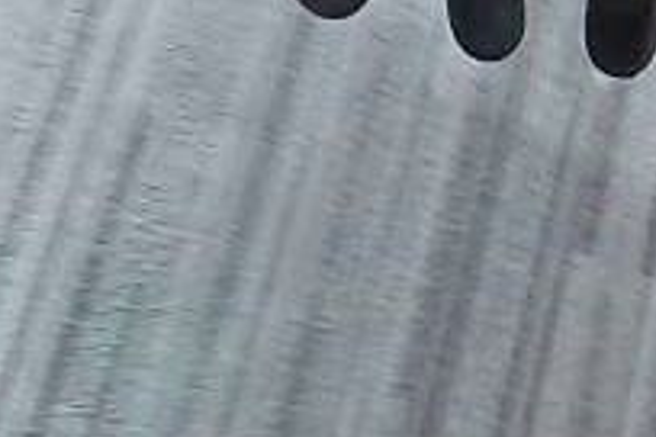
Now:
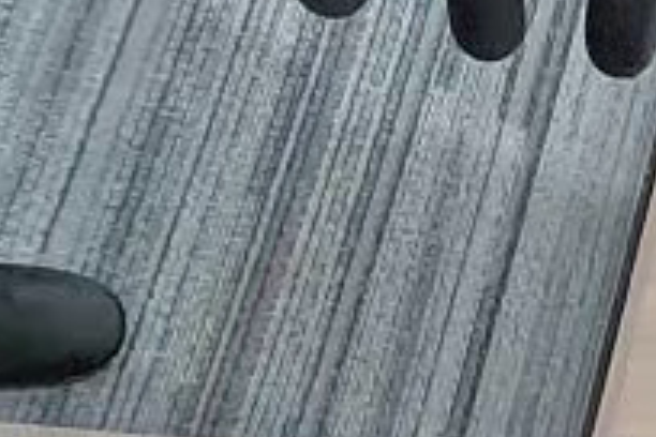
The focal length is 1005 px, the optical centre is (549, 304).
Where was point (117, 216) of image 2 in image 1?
[275, 436]
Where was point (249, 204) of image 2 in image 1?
[399, 405]
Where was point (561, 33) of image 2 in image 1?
out of view
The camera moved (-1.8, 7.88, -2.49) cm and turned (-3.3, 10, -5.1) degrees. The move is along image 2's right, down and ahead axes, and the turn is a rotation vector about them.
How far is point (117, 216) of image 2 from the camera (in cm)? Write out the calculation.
Match in image 1: (275, 436)
Lens distortion: small
Corrected for the turn = (275, 436) rotated by (3.3, -10, 5.1) degrees = (68, 350)
Disparity in y = 350 - 216 = 134 px
Pixels from centre = 350 - 304 = 46 px
Depth = (focal length * move down - pixels from centre * move ahead) / disparity = (1005 * 7.88 - 46 * (-2.49)) / 134 = (7919.4 - (-114.54)) / 134 = 8033.94 / 134 = 60.0 cm
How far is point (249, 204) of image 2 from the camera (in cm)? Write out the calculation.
Match in image 1: (399, 405)
Lens distortion: small
Corrected for the turn = (399, 405) rotated by (3.3, -10, 5.1) degrees = (208, 328)
Disparity in y = 328 - 204 = 124 px
Pixels from centre = 328 - 304 = 24 px
Depth = (focal length * move down - pixels from centre * move ahead) / disparity = (1005 * 7.88 - 24 * (-2.49)) / 124 = (7919.4 - (-59.76)) / 124 = 7979.16 / 124 = 64.3 cm
